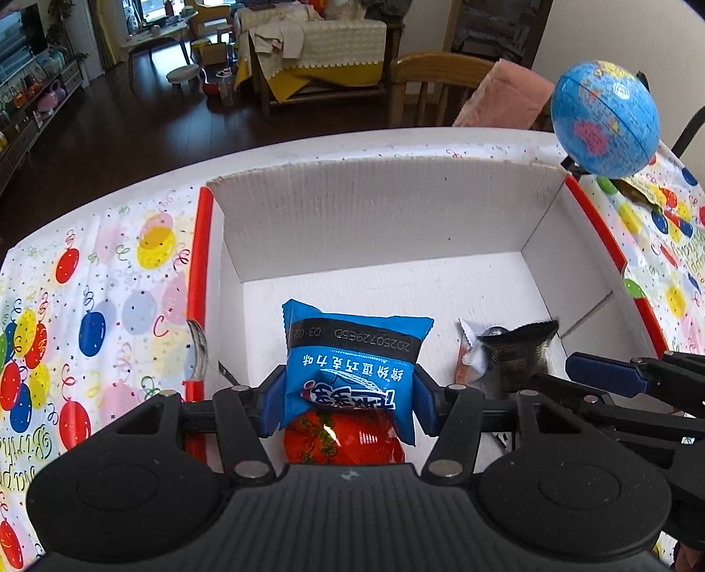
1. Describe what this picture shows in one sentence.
A black robotic gripper is over an open white box with red edges that has small snack packets in it, on a table covered with a balloon-patterned cloth in a home interior.
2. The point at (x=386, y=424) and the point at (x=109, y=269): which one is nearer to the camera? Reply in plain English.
The point at (x=386, y=424) is in front.
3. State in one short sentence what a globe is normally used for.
A globe is used to show the Earth's lands and oceans.
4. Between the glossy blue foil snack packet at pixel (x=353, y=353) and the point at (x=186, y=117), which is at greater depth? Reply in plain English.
The point at (x=186, y=117) is further.
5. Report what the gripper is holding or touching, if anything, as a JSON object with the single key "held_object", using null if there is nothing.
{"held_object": "blue foil packet"}
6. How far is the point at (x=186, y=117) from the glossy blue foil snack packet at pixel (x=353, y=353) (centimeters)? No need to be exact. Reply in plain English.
My estimate is 230 centimetres.
